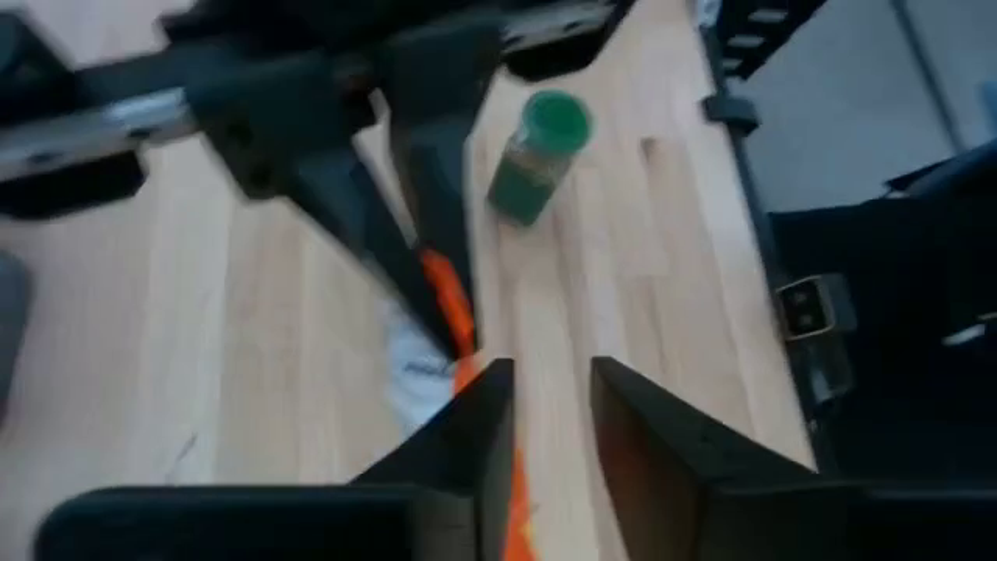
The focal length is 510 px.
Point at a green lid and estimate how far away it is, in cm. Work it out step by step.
Pixel: (555, 114)
Endpoints: (524, 122), (589, 122)
Size in pixels = 589 - 524 = 65 px
Real size ≈ 4.0 cm
Distance = focal length × real size / size in pixels = 510 × 4.0 / 65 = 31.4 cm
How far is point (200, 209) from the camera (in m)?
0.346
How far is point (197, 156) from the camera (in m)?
0.357
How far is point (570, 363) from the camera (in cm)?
36.8
